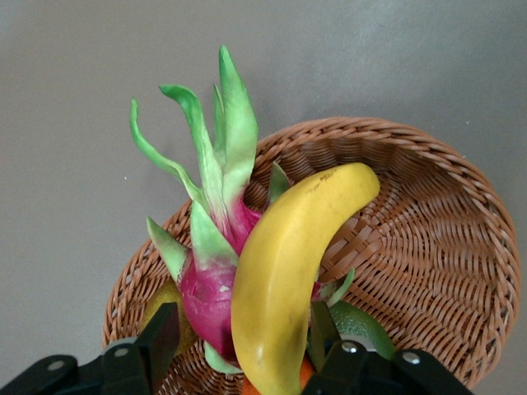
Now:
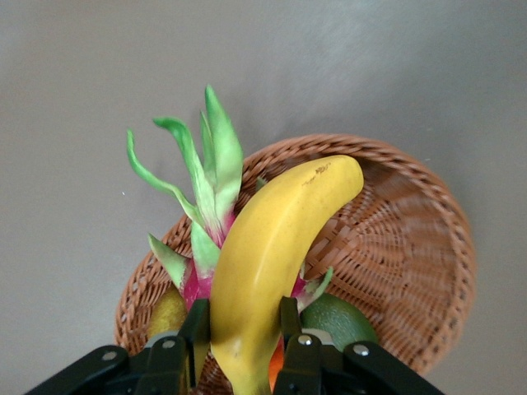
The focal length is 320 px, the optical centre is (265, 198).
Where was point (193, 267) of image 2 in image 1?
[192, 256]
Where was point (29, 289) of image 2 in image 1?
[20, 275]
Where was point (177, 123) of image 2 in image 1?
[186, 92]
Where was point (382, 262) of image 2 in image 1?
[406, 270]
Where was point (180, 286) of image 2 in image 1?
[178, 279]
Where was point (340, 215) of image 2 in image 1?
[361, 213]
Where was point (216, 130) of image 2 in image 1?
[229, 99]
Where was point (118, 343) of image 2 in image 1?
[106, 341]
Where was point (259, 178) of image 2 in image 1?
[275, 163]
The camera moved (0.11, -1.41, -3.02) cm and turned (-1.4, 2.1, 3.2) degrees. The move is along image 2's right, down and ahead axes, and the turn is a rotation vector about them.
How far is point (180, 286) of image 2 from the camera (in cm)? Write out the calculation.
In image 1: (178, 279)
Lens distortion: small
With the camera's turn undone = (178, 279) rotated by (1.4, -2.1, -3.2) degrees = (170, 277)
Shift in x = 170 - 180 = -10 px
Pixels from centre = 170 - 265 = -95 px
Depth = (focal length * move right - pixels from centre * move ahead) / shift = (320 * 0.11 - (-95) * (-3.02)) / (-10) = (35.2 - 286.9) / (-10) = -251.7 / (-10) = 25.2 cm
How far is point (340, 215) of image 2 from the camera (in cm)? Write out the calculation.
In image 1: (361, 213)
Lens distortion: small
With the camera's turn undone = (361, 213) rotated by (1.4, -2.1, -3.2) degrees = (349, 200)
Shift in y = 200 - 215 = -15 px
Pixels from centre = 200 - 198 = 2 px
Depth = (focal length * move down - pixels from centre * move ahead) / shift = (320 * (-1.41) - 2 * (-3.02)) / (-15) = (-451.2 - (-6.04)) / (-15) = -445.16 / (-15) = 29.7 cm
